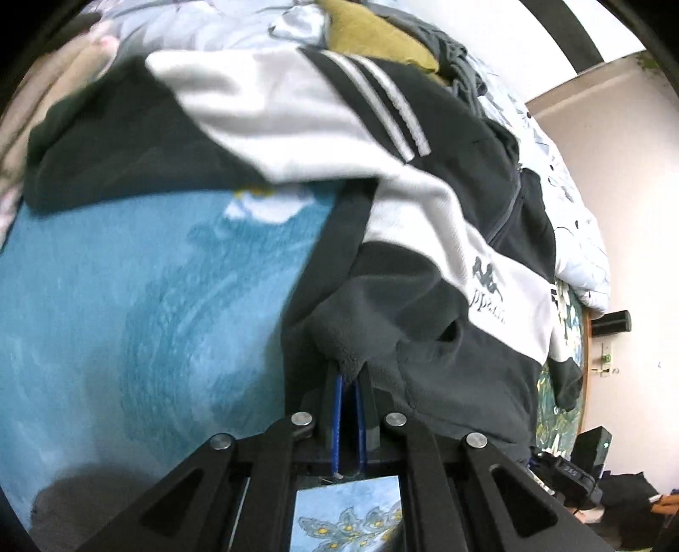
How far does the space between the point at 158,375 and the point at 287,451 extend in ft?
0.44

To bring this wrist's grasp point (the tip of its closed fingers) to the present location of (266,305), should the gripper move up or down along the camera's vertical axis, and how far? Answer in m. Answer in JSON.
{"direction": "up", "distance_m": 0.028}

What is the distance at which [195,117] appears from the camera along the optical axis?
160mm

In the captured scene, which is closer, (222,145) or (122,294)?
(122,294)

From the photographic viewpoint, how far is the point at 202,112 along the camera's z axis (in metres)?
0.16

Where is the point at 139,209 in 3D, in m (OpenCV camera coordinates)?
(-0.158, -0.067, 0.148)

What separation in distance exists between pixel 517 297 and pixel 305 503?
36.2 cm

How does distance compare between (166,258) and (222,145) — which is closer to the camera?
(166,258)

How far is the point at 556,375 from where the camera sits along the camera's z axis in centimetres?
38.0

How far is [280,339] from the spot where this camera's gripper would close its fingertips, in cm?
6.9

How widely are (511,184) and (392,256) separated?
21.9cm

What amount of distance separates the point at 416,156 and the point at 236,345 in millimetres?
228

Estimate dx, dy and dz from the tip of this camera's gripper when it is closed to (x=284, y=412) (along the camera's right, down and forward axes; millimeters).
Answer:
(-42, 49, 42)

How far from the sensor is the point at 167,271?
15.4 centimetres

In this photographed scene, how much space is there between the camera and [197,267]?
0.542 feet

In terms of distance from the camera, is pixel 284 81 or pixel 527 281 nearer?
pixel 284 81

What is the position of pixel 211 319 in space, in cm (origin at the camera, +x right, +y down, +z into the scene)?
(-9.1, 1.6, 16.3)

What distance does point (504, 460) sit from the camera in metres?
0.05

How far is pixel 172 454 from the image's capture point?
0.13 meters

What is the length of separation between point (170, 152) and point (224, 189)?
2.44 inches

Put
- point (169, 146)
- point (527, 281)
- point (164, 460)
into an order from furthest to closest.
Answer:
1. point (527, 281)
2. point (169, 146)
3. point (164, 460)

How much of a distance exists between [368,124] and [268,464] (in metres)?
0.25

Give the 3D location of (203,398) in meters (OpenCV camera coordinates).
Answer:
(-0.094, 0.068, 0.149)

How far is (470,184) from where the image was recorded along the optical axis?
24.5cm

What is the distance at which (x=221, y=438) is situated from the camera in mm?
63

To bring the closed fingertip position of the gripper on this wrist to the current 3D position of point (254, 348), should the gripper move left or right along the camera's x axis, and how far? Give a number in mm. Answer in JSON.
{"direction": "left", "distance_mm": 62}

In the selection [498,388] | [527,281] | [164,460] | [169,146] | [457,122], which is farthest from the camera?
[527,281]
